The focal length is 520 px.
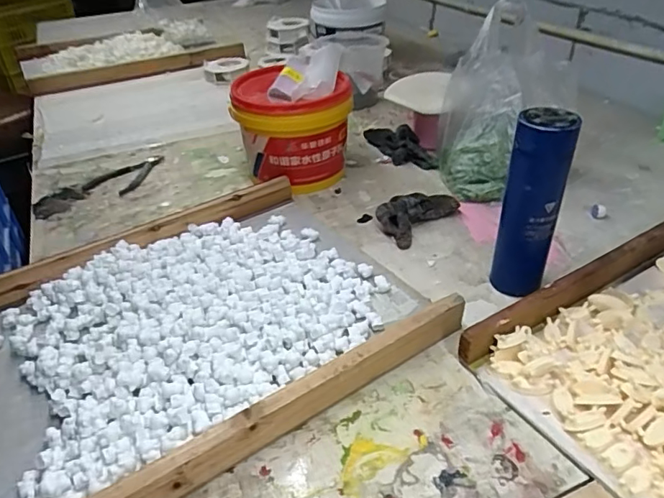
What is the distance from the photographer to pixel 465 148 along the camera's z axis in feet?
2.863

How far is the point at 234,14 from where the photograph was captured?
2.182m

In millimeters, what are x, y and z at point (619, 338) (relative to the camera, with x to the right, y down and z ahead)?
(315, 99, 565)

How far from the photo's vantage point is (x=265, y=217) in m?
0.801

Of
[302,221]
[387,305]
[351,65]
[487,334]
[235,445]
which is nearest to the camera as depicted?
[235,445]

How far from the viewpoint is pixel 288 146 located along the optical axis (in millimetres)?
837

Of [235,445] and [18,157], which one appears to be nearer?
[235,445]

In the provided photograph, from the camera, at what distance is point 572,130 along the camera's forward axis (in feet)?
1.784

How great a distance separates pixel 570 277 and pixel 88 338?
566 millimetres

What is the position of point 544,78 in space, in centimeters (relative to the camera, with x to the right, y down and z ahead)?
(33.6, -27.0, 82.5)

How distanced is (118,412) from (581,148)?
34.82 inches

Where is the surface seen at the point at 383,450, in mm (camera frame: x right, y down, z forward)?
(49, 191, 489)

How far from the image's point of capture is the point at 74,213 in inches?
33.21

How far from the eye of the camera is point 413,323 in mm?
561

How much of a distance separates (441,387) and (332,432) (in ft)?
0.415

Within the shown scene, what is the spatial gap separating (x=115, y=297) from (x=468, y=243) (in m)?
0.486

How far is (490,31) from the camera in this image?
0.850 m

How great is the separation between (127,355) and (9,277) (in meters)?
0.223

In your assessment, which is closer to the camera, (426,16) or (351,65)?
(351,65)

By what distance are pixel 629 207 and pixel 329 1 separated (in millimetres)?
1090

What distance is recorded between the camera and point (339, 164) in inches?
35.56

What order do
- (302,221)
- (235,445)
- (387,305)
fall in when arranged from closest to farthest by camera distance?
(235,445) → (387,305) → (302,221)

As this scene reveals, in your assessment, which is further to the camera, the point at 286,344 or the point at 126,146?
the point at 126,146
